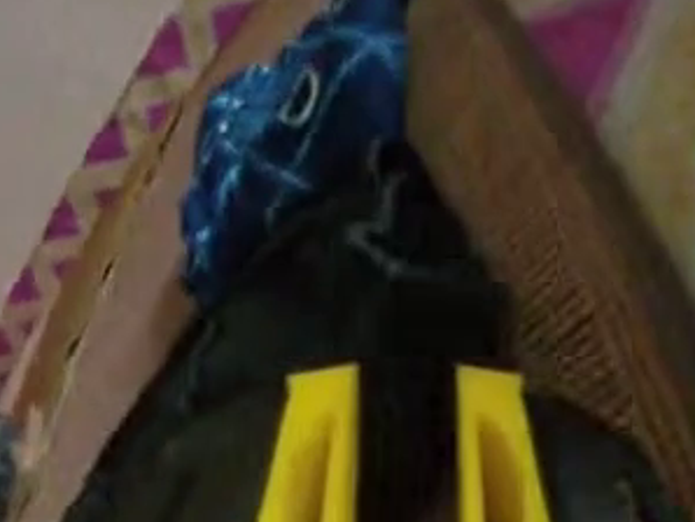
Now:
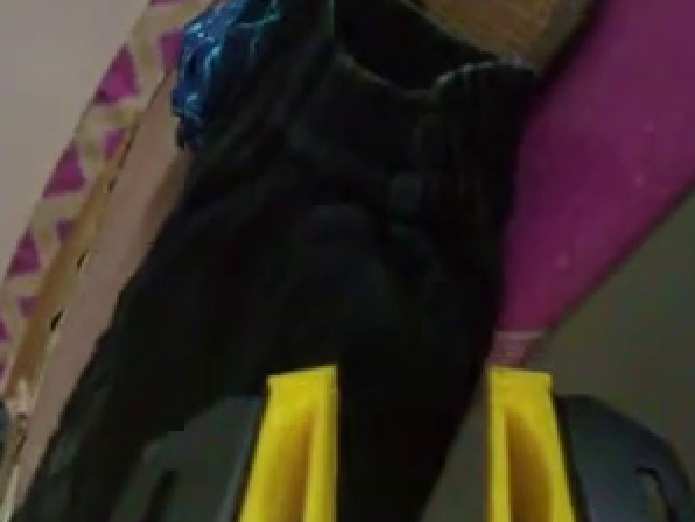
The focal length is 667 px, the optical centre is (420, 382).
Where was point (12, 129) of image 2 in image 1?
[53, 92]
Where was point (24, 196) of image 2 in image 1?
[62, 163]
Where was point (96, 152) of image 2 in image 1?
[140, 125]
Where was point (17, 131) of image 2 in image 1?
[57, 94]
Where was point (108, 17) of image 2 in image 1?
out of view
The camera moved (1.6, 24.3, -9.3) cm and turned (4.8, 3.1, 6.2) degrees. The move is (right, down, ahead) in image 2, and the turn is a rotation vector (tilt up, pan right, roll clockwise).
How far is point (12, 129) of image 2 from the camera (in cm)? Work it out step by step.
Same point in image 1: (53, 92)
Lens distortion: too large to triangulate
Estimated depth ≈ 216.4 cm
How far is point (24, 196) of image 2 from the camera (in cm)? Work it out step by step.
Same point in image 1: (62, 163)
Lens distortion: too large to triangulate
Estimated depth ≈ 234.9 cm
